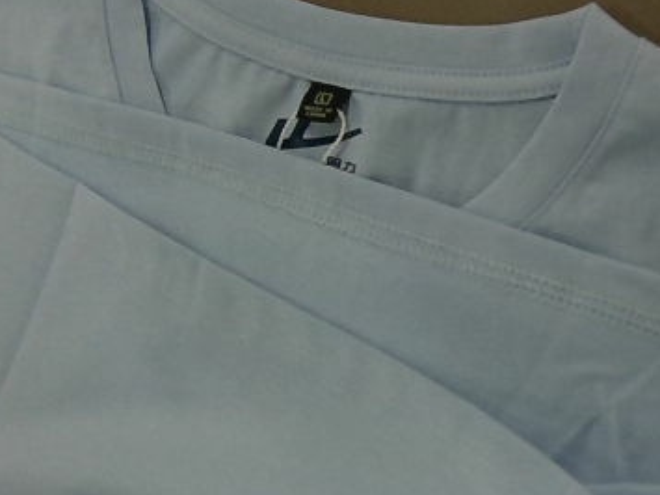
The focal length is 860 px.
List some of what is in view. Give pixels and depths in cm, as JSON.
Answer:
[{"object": "collar", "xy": [448, 66], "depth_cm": 27.3}, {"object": "neck label", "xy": [328, 101], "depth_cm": 29.0}]

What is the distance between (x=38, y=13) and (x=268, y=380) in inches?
6.54

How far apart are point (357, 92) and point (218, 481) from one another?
14.2 centimetres

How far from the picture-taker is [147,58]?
319 millimetres

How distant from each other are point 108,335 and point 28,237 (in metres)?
0.052

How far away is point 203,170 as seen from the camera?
311 millimetres

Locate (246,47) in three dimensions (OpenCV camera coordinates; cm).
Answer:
(-2.8, -6.9, 29.9)

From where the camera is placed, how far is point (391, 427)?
0.283 meters

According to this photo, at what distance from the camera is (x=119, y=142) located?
0.325 meters

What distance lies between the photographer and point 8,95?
0.348 m

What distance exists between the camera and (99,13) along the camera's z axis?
0.327 m

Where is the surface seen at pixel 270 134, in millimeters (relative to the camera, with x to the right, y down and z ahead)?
(-20, -39, 300)

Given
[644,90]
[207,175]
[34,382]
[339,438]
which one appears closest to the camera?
[644,90]

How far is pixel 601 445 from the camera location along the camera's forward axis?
0.258m

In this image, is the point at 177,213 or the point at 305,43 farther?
the point at 177,213

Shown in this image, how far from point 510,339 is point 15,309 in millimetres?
194

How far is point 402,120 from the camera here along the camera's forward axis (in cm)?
28.0

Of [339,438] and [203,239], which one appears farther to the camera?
[203,239]
